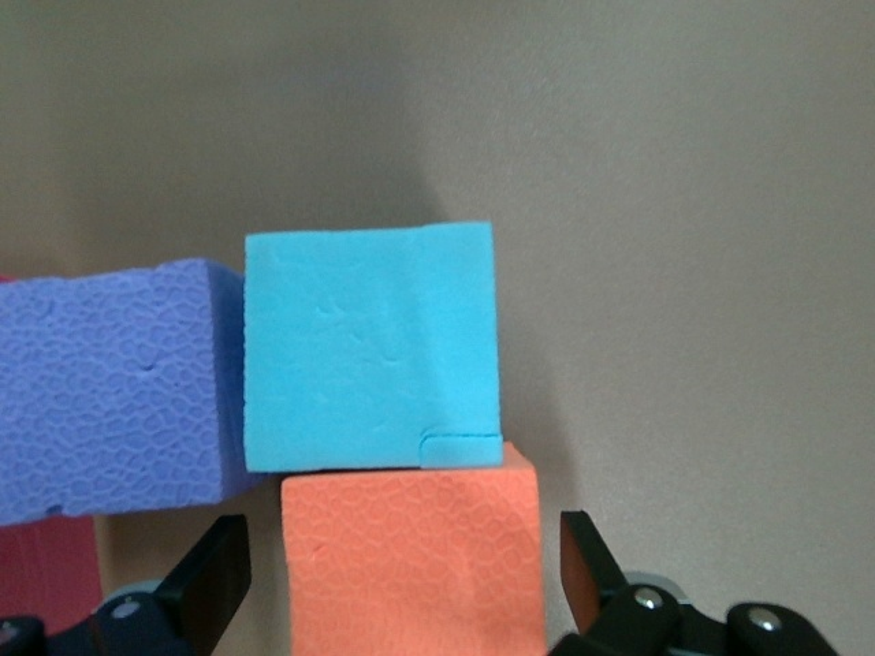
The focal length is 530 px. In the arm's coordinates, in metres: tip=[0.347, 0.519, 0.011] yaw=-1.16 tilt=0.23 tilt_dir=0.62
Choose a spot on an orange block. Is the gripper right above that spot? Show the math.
Orange block: at (417, 561)
Spot straight below the gripper: (405, 522)
Gap right in the picture ≈ 0.008 m
Gap up in the picture ≈ 0.003 m
Picture right, in the arm's axes = (cos(yaw), sin(yaw)) = (cos(-1.16), sin(-1.16)) = (0.399, -0.917)
Picture up, in the arm's axes = (-sin(yaw), cos(yaw)) = (0.917, 0.399)
Move = gap right × picture right + gap up × picture up = 0.008 × (0.399, -0.917) + 0.003 × (0.917, 0.399) = (0.006, -0.006) m
New position = tip + move = (0.347, 0.519) + (0.006, -0.006) = (0.353, 0.513) m
Length of the move = √(0.006² + (-0.006)²) = 0.008 m
Lined up (within 0.02 m)? 0.008 < 0.02, so yes
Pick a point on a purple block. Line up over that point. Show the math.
Purple block: at (123, 362)
Spot straight below the gripper: (405, 522)
Gap right in the picture ≈ -0.063 m
Gap up in the picture ≈ 0.048 m
Picture right, in the arm's axes = (cos(yaw), sin(yaw)) = (cos(-1.16), sin(-1.16)) = (0.399, -0.917)
Picture up, in the arm's axes = (-sin(yaw), cos(yaw)) = (0.917, 0.399)
Move = gap right × picture right + gap up × picture up = -0.063 × (0.399, -0.917) + 0.048 × (0.917, 0.399) = (0.019, 0.077) m
New position = tip + move = (0.347, 0.519) + (0.019, 0.077) = (0.366, 0.596) m
Length of the move = √(0.019² + 0.077²) = 0.079 m
Already lined up (within 0.02 m)? 0.079 ≥ 0.02, so no
